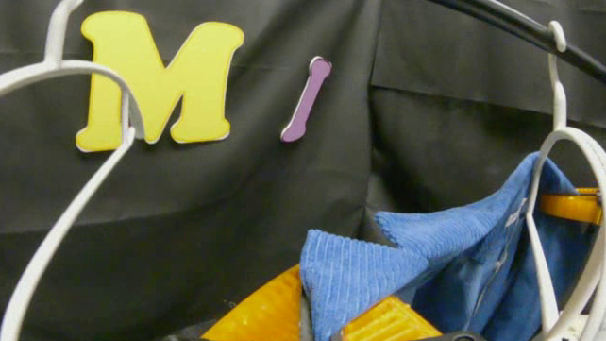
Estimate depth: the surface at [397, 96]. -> 94 cm
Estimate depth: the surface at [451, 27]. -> 73 cm
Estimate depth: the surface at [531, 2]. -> 50 cm
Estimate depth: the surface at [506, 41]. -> 62 cm
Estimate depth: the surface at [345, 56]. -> 81 cm
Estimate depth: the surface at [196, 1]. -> 47 cm
